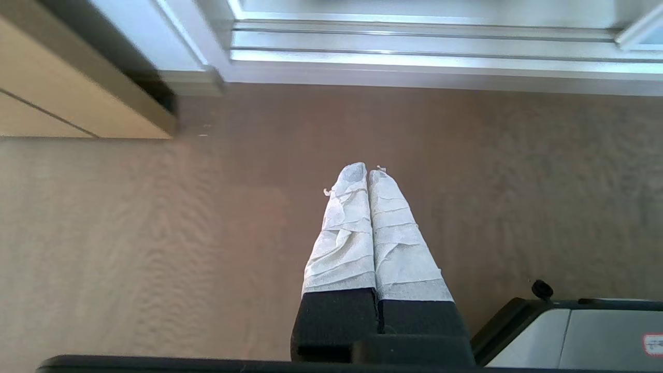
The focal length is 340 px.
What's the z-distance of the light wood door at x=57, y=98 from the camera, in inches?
It's about 20.6 in away.
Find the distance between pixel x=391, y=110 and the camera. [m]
Pixel x=391, y=110 sits about 0.717 m away.
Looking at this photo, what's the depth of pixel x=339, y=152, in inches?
I'd say 27.6 in.
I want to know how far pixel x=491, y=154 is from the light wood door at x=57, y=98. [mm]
About 780 mm.
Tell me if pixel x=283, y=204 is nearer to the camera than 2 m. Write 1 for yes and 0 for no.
1
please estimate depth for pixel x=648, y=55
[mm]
Maybe 646 mm.
